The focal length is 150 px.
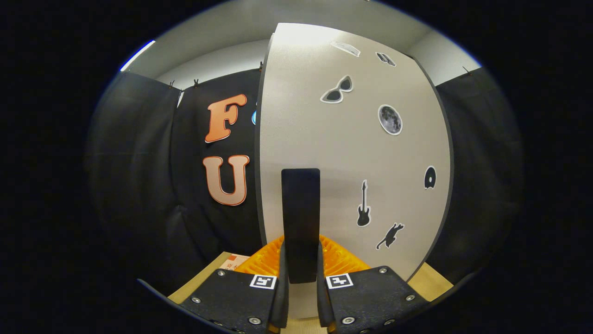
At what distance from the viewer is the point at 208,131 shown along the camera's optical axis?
736 mm

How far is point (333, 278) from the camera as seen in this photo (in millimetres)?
64

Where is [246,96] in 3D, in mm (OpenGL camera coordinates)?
(-310, 499, -723)

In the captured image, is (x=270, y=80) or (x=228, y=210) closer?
(x=270, y=80)

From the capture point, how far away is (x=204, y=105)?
74.1 centimetres

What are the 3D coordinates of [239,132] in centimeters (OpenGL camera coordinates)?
(-31.4, 24.1, -71.5)

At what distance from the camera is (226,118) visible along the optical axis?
722 mm

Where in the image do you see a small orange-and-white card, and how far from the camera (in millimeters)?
[234,262], 471 millimeters

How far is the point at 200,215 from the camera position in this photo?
771 millimetres

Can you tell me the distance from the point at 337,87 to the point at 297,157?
10.9 centimetres

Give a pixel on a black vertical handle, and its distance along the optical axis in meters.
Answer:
(301, 213), 0.124 meters

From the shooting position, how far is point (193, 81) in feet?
2.459

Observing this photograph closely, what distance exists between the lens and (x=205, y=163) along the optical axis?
0.746m

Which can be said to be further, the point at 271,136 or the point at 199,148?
the point at 199,148

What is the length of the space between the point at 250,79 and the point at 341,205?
3.229 feet

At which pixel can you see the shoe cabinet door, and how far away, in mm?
[352, 153], 156 mm

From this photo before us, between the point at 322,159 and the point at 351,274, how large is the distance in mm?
123

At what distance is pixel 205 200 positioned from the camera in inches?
30.15

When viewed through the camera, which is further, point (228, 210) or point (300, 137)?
point (228, 210)

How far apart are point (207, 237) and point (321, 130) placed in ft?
3.393
